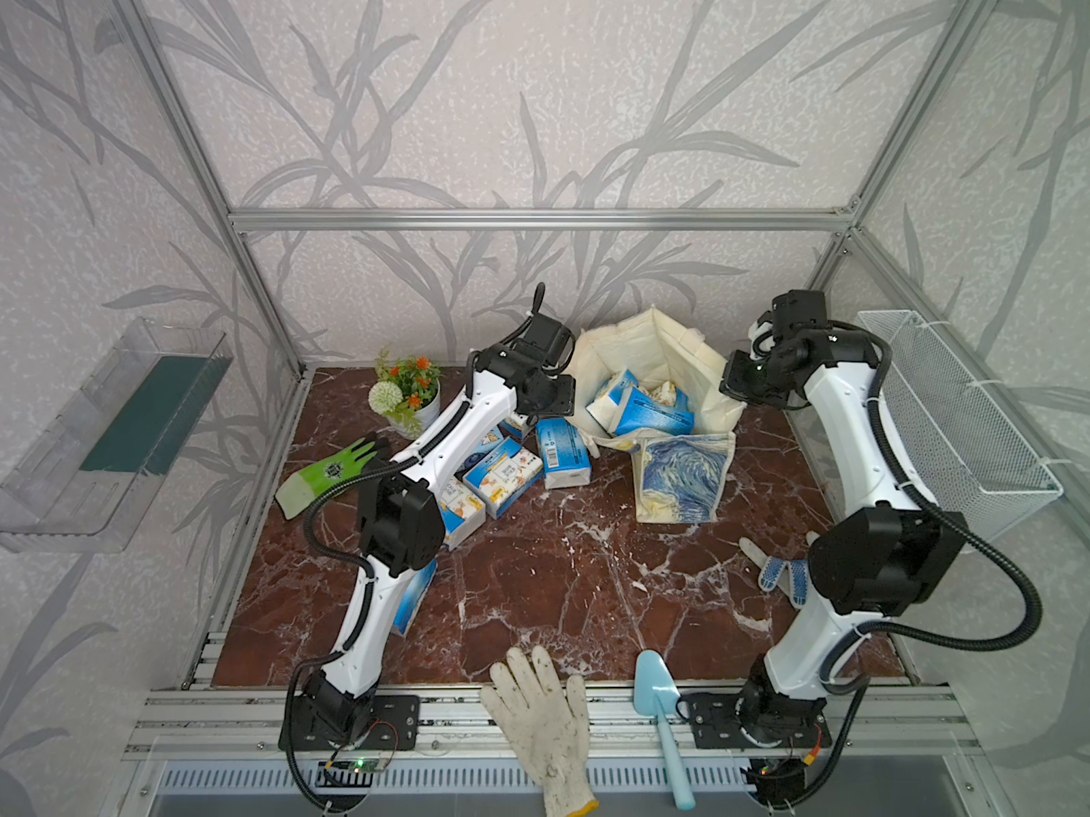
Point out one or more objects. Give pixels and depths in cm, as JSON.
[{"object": "blue white upright tissue pack", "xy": [563, 451], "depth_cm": 97.4}, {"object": "white cotton glove", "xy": [551, 737], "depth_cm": 72.2}, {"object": "teal plastic trowel", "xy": [656, 695], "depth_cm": 77.4}]
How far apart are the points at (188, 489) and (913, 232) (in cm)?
132.4
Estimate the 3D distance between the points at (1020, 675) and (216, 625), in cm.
121.1
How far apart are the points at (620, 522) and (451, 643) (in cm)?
37.7
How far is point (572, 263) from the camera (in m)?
1.069
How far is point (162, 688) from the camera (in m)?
0.812
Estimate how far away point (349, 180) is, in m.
0.920
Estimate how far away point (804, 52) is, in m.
0.776
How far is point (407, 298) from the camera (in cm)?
113.0
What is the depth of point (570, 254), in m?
1.050
